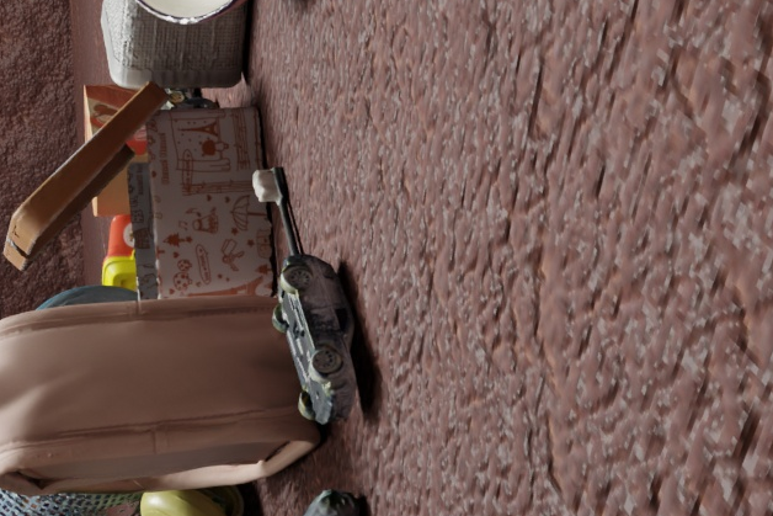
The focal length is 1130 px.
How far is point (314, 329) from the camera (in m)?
0.548
